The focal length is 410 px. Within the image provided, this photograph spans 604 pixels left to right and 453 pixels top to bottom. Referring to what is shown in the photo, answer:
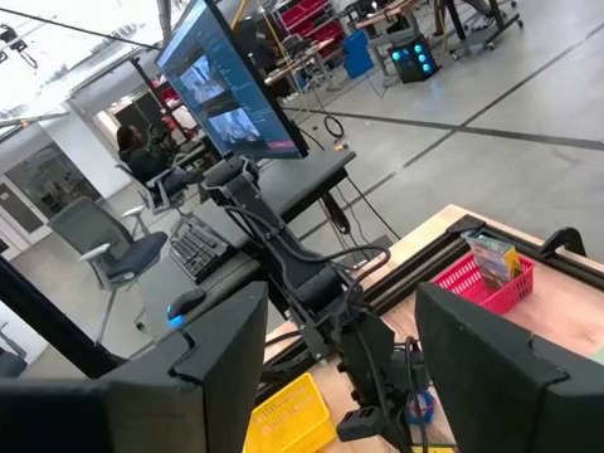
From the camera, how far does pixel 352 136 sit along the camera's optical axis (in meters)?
4.670

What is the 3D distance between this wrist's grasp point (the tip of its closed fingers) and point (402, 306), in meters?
0.733

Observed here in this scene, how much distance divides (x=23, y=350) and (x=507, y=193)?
3.590 metres

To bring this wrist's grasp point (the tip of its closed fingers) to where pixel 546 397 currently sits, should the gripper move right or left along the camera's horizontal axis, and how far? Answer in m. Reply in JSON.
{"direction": "right", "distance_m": 0.023}

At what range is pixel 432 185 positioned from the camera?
294.3 centimetres

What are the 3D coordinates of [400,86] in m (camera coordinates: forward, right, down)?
(5.257, 1.269, -1.803)

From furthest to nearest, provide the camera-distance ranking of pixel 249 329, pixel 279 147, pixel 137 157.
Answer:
1. pixel 137 157
2. pixel 279 147
3. pixel 249 329

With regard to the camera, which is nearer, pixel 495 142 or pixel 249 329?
pixel 249 329

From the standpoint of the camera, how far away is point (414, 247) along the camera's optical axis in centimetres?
92.3

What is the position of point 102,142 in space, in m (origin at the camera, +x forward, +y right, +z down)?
(4.749, -2.320, -0.972)

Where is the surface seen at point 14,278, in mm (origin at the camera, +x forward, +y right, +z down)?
(602, -426, 77)

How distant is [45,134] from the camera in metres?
4.569

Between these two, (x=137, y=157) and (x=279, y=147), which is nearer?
(x=279, y=147)

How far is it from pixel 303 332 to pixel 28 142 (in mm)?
4890

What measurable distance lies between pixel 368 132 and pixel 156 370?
463.8cm

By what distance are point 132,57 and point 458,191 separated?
3.814 metres

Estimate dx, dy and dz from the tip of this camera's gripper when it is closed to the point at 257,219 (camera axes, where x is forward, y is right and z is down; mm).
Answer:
(471, -74, -29)

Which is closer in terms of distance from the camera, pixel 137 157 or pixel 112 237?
pixel 112 237

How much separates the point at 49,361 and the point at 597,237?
12.924ft

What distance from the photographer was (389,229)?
2.755 m

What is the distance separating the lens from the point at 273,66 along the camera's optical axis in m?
5.370

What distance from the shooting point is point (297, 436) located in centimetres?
67.3

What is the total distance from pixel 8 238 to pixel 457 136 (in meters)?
4.838

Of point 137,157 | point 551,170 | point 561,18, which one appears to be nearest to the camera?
point 551,170

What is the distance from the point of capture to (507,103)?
3327mm

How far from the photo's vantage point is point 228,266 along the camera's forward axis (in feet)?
3.955

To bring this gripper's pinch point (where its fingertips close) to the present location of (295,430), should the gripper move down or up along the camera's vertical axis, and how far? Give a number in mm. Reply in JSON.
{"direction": "down", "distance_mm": 325}
